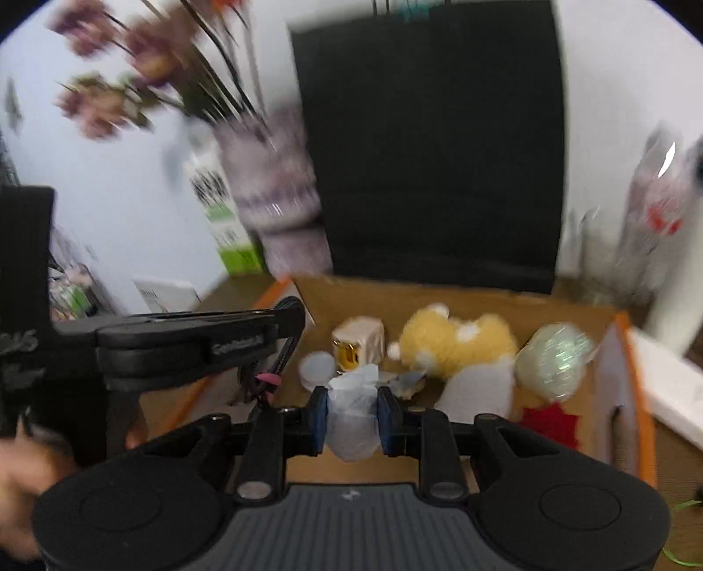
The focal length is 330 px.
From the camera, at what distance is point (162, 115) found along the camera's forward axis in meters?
0.48

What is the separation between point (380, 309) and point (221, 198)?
0.967 feet

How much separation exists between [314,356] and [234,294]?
0.727 ft

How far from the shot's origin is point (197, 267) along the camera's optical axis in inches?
30.48

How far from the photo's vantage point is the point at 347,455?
11.6cm

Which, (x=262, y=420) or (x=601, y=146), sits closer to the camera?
(x=262, y=420)

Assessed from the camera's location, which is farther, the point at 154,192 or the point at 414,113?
the point at 154,192

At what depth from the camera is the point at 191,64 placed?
0.721 feet

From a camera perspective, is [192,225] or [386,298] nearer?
[386,298]

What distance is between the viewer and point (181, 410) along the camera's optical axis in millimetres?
224

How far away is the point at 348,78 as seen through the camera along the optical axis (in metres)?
0.24

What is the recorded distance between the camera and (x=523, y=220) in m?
0.26

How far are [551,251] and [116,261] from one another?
53.58 inches

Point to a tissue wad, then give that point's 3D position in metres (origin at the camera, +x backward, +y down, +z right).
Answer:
[354,417], at (-0.115, 0.037, 0.001)

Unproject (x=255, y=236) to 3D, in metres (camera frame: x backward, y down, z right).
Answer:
(-0.479, -0.123, -0.150)

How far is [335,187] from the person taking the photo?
1.070ft

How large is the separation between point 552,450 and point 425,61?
0.28 m

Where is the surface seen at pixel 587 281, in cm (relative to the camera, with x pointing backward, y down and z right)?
(-27.4, -3.6, 24.3)
